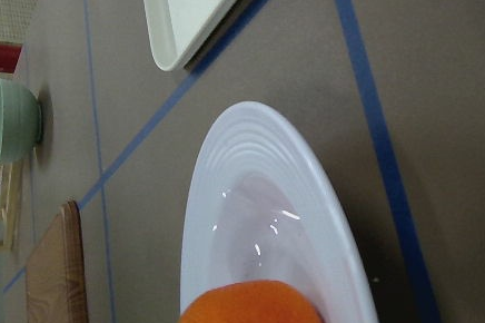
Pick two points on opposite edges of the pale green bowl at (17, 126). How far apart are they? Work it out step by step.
Real size ≈ 11.8 cm
Edges: (16, 82), (16, 159)
Size in the image = 159 − 82 = 77 px
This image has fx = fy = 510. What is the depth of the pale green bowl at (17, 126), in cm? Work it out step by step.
Depth = focal length × real size / size in the image = 510 × 11.8 / 77 = 78.2 cm
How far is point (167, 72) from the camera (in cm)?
40.3
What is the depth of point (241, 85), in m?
0.309
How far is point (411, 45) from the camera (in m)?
0.201
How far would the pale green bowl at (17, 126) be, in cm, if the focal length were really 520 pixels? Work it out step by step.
Depth = focal length × real size / size in the image = 520 × 11.8 / 77 = 79.7 cm
